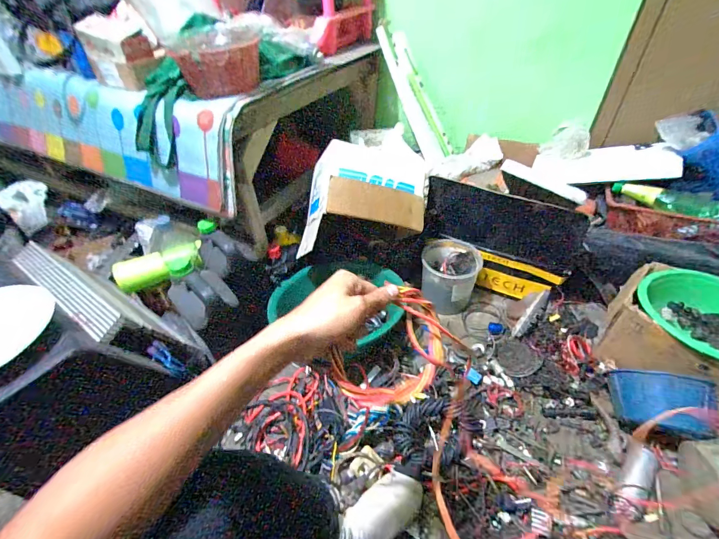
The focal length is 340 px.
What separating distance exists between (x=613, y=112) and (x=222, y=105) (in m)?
1.077

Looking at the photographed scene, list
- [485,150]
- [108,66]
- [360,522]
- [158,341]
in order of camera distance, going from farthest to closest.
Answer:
[485,150]
[108,66]
[158,341]
[360,522]

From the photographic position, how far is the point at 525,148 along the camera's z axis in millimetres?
1094

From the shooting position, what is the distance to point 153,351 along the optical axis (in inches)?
26.80

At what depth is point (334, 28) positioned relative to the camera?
3.085 ft

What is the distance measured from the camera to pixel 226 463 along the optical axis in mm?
392

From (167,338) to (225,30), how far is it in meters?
0.695

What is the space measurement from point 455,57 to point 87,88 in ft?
3.519

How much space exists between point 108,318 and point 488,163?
1089mm

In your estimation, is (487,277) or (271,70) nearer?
(271,70)

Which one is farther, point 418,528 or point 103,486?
point 418,528

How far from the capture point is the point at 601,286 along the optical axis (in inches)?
38.43

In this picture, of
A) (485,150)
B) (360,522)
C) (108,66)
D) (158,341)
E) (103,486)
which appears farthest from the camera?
(485,150)

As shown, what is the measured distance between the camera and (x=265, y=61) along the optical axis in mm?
792

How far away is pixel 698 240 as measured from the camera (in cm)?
87.8

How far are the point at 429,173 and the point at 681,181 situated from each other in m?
0.642

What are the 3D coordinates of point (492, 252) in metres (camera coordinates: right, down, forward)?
(0.399, -0.052, 1.027)

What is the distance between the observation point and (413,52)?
114.6cm

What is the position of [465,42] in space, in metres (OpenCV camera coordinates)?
(0.343, -0.734, 1.111)

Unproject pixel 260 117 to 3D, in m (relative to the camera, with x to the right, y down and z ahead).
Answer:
(-0.220, -0.341, 0.767)

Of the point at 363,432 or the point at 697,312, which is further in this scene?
the point at 697,312

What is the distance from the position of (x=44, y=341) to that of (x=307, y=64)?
803 millimetres

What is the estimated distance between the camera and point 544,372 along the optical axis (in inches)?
33.46
